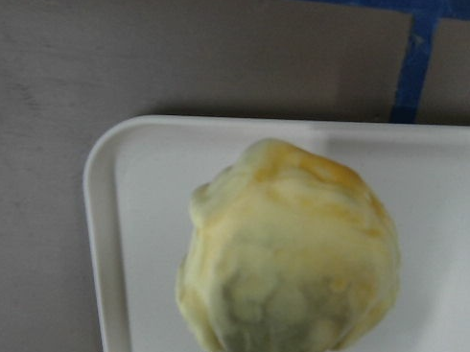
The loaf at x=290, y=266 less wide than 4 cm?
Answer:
No
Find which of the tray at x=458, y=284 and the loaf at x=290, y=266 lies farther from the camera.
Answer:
The tray
